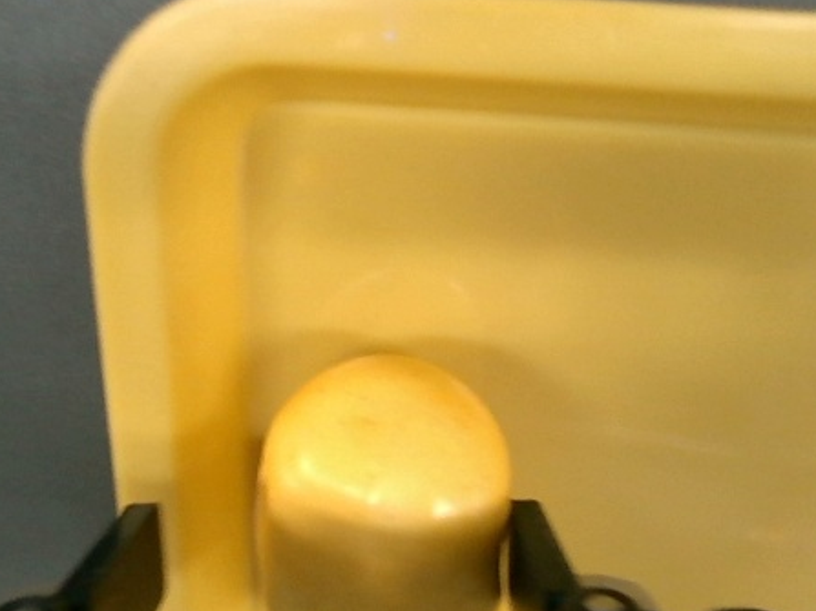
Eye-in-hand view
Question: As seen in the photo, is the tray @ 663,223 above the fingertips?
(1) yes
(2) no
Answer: 1

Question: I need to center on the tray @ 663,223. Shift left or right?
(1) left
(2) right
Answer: 2

